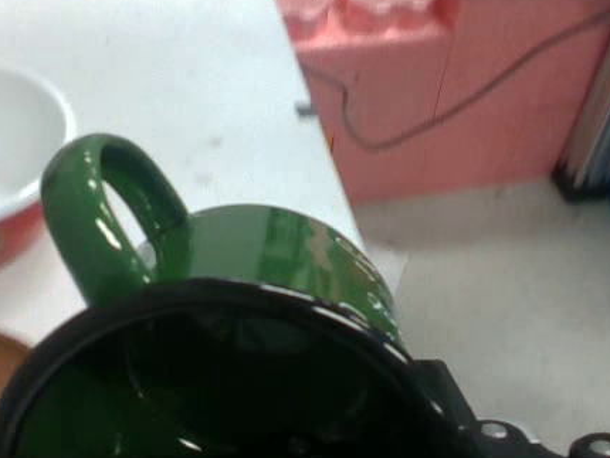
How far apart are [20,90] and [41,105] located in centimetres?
1.8

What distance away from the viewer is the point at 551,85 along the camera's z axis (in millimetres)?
1312

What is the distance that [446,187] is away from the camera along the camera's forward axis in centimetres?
140.5

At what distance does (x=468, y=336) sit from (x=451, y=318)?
3.6 cm

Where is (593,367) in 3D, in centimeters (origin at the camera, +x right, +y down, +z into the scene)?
(38.0, 18.4, 115.4)

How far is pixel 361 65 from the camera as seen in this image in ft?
3.900

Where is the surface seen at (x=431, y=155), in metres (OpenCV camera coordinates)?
(0.197, -0.115, 1.347)

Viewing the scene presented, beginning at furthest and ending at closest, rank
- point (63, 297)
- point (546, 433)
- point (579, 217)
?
point (579, 217) > point (546, 433) > point (63, 297)

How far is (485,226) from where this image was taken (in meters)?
1.346

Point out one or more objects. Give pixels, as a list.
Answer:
- green mug (237,350)

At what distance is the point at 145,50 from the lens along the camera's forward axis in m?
0.676

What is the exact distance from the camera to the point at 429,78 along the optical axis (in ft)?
4.055

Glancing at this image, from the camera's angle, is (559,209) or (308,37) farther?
(559,209)

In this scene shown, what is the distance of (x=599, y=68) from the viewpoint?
4.303 feet

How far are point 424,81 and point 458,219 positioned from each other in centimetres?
23.8

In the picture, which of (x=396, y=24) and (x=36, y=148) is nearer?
(x=36, y=148)

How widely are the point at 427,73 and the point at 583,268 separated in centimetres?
37.3

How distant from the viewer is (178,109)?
2.044 feet
